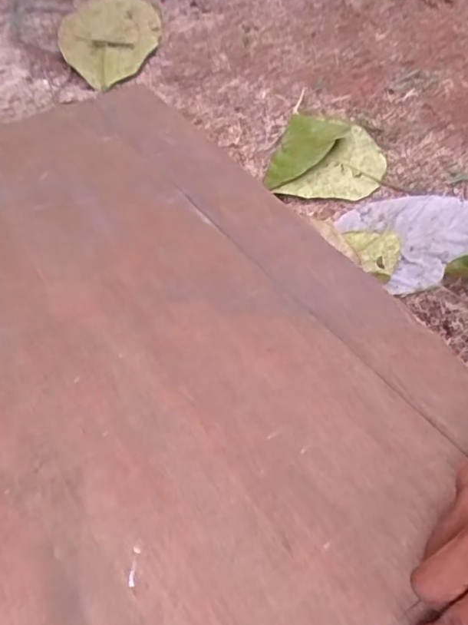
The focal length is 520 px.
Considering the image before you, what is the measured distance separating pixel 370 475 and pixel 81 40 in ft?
2.314

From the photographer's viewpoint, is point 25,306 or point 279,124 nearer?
point 25,306

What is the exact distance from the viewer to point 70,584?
31.1cm

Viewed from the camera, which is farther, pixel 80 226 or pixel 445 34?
pixel 445 34

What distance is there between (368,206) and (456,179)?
0.367 ft

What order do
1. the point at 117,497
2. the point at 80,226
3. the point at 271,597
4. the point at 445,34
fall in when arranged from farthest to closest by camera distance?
1. the point at 445,34
2. the point at 80,226
3. the point at 117,497
4. the point at 271,597

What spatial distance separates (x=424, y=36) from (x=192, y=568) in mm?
757

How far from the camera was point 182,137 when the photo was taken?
0.604 meters

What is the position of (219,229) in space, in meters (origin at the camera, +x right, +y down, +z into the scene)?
(-0.014, -0.079, 0.498)

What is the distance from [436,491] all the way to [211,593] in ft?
0.528

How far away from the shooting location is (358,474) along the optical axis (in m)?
0.349

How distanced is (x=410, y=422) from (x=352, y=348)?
2.82 inches

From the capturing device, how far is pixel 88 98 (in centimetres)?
66.9

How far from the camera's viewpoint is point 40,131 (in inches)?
23.53

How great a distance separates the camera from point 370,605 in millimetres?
303

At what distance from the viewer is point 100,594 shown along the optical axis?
1.007 feet

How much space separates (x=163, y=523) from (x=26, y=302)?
0.228 metres

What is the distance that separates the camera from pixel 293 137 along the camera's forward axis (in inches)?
23.84

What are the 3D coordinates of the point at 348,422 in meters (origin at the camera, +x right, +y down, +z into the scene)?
(0.083, 0.080, 0.373)

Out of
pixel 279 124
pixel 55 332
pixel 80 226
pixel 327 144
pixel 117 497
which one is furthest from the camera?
pixel 279 124

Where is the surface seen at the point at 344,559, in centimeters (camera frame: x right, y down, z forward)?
(6.8, 15.2, 31.6)

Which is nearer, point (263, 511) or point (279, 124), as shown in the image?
point (263, 511)

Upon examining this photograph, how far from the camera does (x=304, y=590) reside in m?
0.306
